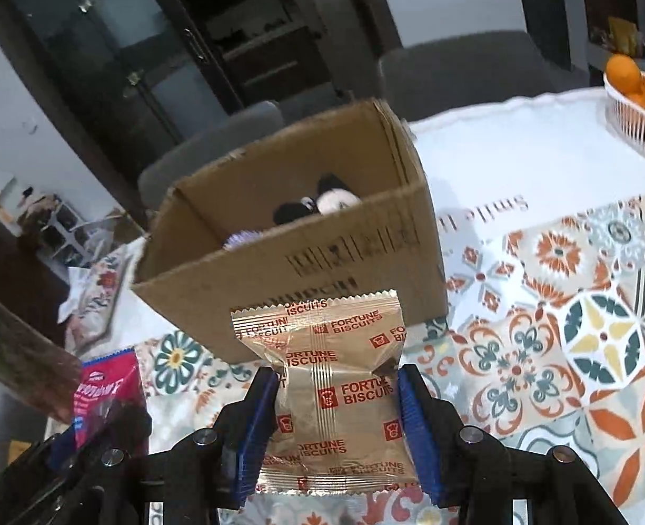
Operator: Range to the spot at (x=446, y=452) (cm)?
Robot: 6.9 cm
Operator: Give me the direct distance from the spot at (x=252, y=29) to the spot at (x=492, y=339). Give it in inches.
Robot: 142.0 in
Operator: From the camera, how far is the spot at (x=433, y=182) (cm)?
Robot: 39.9 cm
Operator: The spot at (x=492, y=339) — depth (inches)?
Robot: 9.7 in
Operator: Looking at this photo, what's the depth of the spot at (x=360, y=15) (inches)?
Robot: 45.1 in
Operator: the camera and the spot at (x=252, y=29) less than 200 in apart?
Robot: Yes
